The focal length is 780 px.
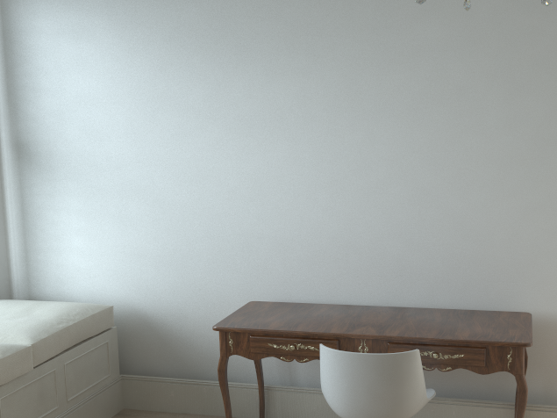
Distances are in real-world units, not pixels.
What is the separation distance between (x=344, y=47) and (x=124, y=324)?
1988mm

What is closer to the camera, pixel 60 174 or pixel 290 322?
pixel 290 322

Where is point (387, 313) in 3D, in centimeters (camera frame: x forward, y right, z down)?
(377, 53, 51)

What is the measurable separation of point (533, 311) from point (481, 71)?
3.93ft

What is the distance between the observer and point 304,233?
409 centimetres

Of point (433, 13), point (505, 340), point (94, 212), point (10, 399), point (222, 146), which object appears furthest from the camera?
point (94, 212)

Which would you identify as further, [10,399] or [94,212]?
[94,212]

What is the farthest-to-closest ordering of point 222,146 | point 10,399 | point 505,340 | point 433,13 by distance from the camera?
1. point 222,146
2. point 433,13
3. point 10,399
4. point 505,340

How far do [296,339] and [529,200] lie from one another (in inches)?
51.9

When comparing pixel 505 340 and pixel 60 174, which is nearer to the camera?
pixel 505 340

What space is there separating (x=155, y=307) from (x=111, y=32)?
5.04 feet

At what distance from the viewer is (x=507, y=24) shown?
3672mm

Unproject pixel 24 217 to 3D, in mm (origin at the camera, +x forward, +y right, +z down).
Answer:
(4604, -1480, 51)

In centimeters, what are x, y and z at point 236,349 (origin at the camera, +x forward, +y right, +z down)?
(362, -20, 66)

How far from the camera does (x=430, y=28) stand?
3782 millimetres

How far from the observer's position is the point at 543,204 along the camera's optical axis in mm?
3710

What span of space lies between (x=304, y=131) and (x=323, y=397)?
140 centimetres

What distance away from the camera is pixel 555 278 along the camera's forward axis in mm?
3729

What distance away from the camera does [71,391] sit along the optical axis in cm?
395

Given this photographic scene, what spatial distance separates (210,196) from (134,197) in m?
0.45

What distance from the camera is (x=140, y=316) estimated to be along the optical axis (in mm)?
4449

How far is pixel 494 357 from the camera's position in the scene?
10.7 ft

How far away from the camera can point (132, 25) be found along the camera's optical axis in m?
4.26
